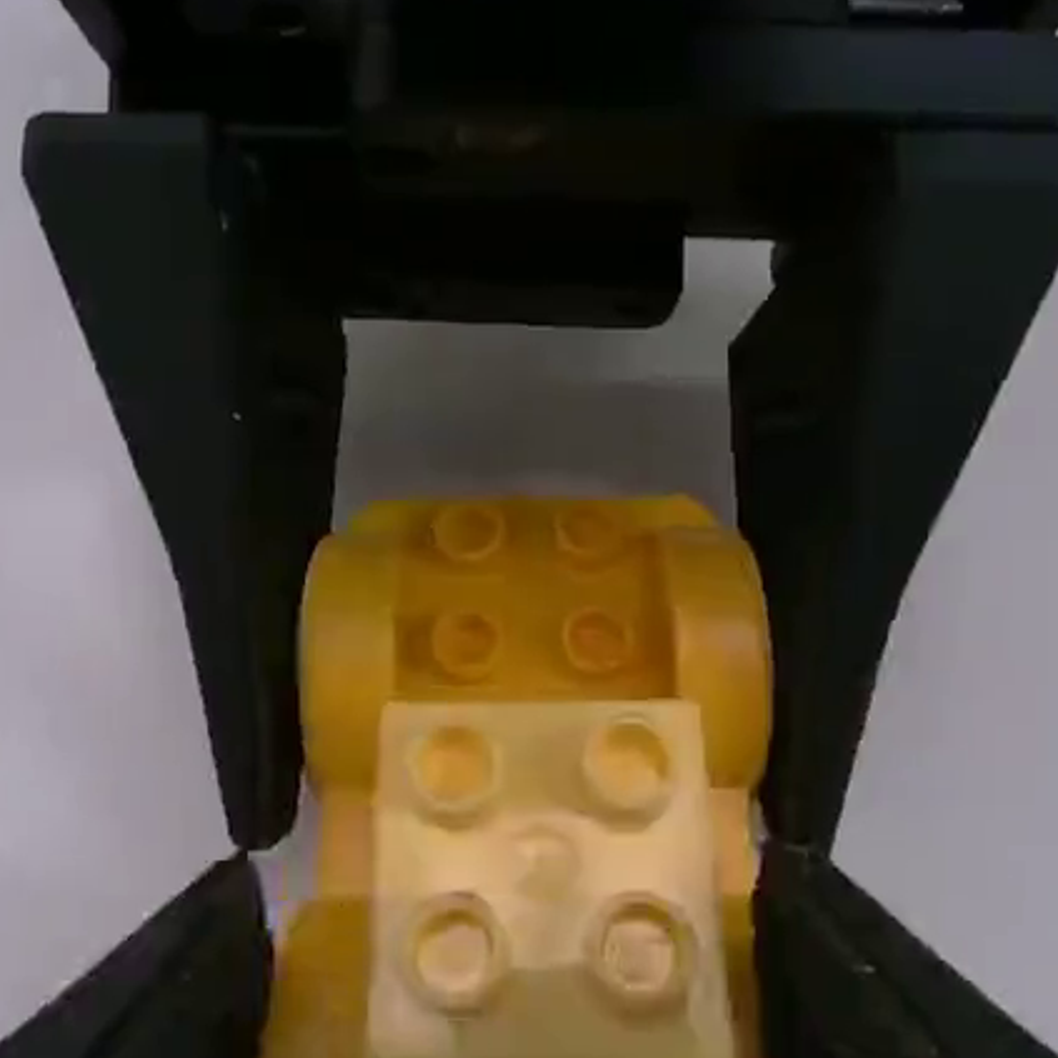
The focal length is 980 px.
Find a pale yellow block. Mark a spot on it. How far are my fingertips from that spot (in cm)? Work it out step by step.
Where the fingertips would meet: at (514, 904), depth: about 9.5 cm
Pale yellow block: at (544, 801), depth: about 9.5 cm
Forward = object depth - fingertip depth = 9.5 - 9.5 = 0.0 cm
Right of the fingertips: about 0.3 cm
Down from the fingertips: about -1.0 cm
Distance = sqrt(forward^2 + right^2 + down^2) = sqrt(0.0^2 + 0.3^2 + (-1.0)^2) = 1.0 cm
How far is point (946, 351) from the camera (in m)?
0.096
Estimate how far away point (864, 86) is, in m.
0.092
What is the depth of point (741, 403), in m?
0.141
